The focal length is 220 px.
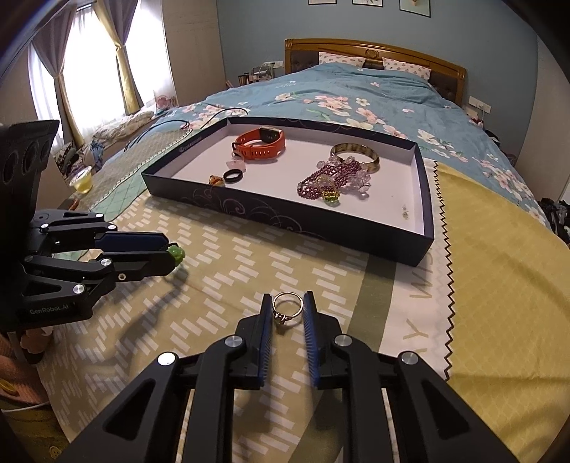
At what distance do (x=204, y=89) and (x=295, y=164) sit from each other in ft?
8.954

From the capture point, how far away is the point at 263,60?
184.5cm

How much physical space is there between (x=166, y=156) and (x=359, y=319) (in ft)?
0.921

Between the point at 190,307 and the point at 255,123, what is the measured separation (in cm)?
29.2

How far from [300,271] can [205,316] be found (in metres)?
0.071

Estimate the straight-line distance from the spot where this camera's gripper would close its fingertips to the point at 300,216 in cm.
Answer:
6.6

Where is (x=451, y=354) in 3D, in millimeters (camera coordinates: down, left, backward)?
(70, -107, -99)

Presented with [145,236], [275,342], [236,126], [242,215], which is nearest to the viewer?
[275,342]

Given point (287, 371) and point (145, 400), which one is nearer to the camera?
point (145, 400)

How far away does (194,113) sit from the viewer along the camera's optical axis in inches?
32.86

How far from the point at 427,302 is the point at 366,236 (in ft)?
0.215

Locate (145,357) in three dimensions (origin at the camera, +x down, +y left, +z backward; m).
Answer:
(0.074, 0.094, -0.110)

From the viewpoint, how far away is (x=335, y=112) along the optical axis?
533 millimetres

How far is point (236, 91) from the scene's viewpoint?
1045mm

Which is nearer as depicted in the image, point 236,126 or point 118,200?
point 118,200

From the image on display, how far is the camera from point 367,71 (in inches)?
50.81

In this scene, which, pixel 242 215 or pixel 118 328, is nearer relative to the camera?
pixel 118 328

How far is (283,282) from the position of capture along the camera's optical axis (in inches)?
5.75

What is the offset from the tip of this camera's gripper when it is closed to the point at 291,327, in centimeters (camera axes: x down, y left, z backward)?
(1.2, -0.2, 0.4)

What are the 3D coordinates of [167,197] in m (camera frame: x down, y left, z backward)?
(-0.055, 0.134, -0.219)

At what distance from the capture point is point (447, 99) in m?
1.204

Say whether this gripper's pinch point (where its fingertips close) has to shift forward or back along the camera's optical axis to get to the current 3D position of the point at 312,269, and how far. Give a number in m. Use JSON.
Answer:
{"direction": "forward", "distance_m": 0.023}

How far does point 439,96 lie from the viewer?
3.601ft

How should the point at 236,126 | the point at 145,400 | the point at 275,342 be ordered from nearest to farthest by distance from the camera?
the point at 145,400, the point at 275,342, the point at 236,126

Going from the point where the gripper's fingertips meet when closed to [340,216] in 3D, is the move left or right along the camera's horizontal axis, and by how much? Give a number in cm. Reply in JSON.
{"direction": "right", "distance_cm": 3.5}

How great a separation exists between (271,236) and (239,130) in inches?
9.53

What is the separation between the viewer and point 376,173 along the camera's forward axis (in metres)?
0.227
